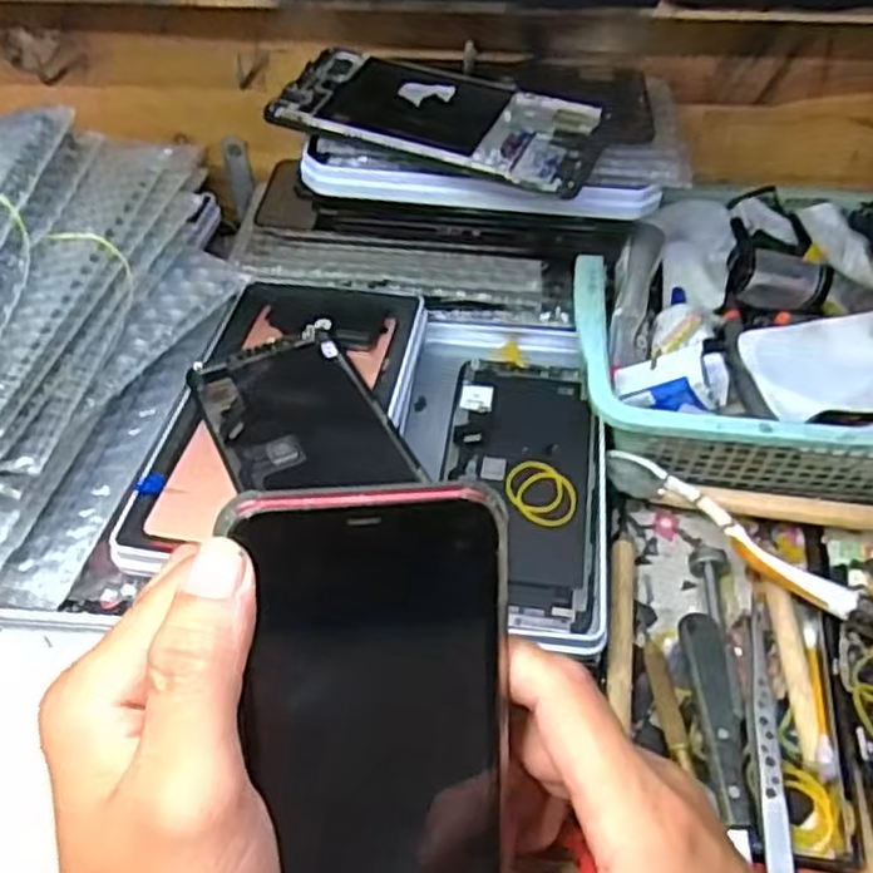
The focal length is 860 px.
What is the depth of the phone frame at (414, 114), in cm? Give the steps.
Edge pixels: (288, 83), (597, 158)
True span: about 15.3 cm
Span in the image = sqrt((597 - 288)^2 + (158 - 83)^2) = 318 px
Distance from the camera = focal length * true span / span in the image = 860 * 15.3 / 318 = 41.4 cm
